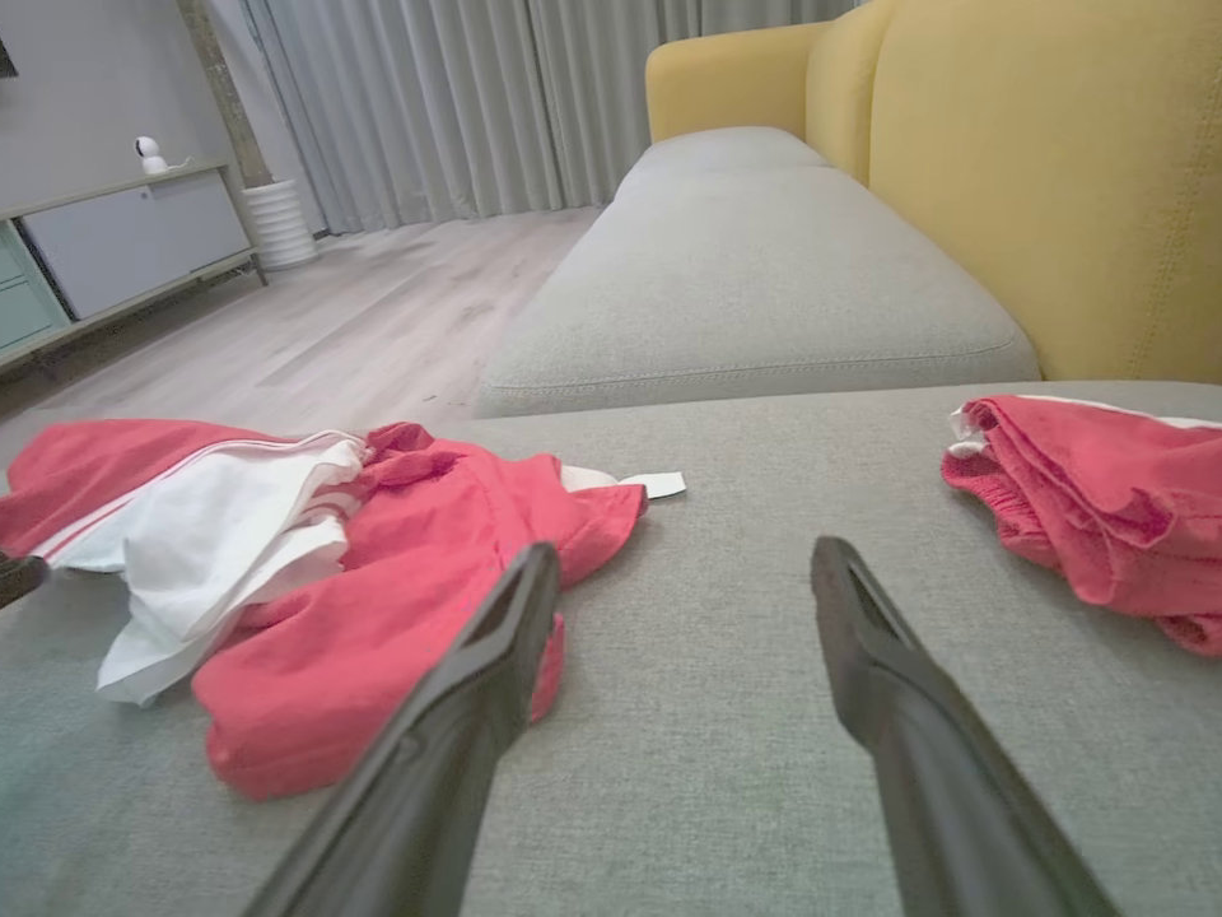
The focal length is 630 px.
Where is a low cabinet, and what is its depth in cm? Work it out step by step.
Pixel: (52, 269)
Edge pixels: (0, 214), (61, 343)
Size in pixels = √((61 - 0)² + (343 - 214)²) = 143 px
Actual size ≈ 37.2 cm
Depth = focal length × actual size / size in pixels = 630 × 37.2 / 143 = 163.9 cm
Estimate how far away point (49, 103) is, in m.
2.076
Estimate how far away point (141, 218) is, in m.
2.089
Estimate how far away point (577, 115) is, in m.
3.227
